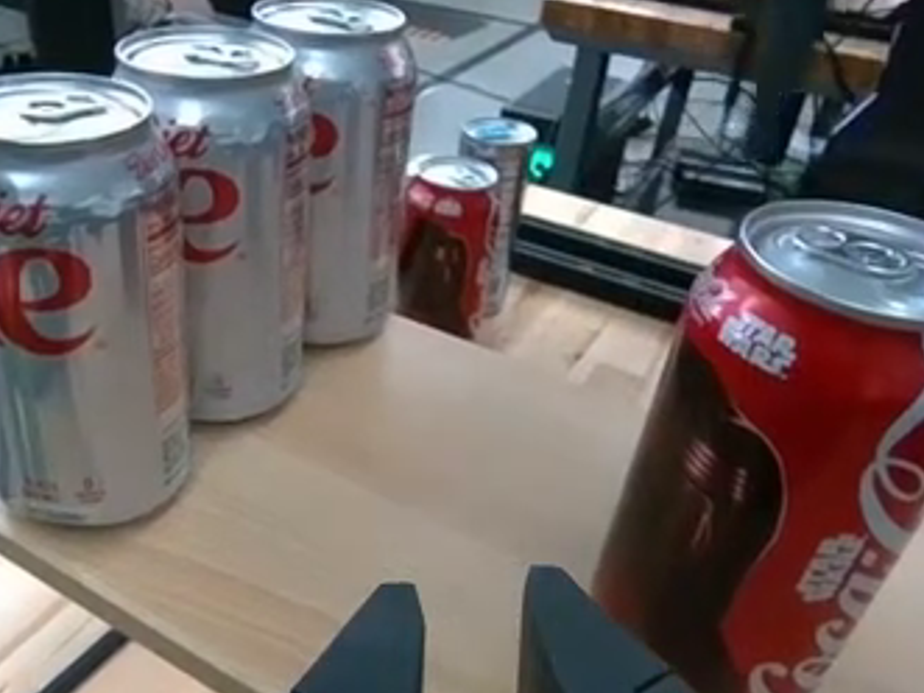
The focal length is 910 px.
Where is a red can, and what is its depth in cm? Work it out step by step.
Location: (808, 462)
Opposite edges: (667, 360), (918, 522)
Apparent size = √((918 − 667)² + (522 − 360)²) = 299 px
True size ≈ 6.8 cm
Distance from the camera = focal length × true size ÷ apparent size = 910 × 6.8 ÷ 299 = 20.7 cm
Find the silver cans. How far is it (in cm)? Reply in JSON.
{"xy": [180, 224], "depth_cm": 25.3}
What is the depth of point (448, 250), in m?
0.597
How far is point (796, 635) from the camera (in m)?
0.228
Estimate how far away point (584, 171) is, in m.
1.961
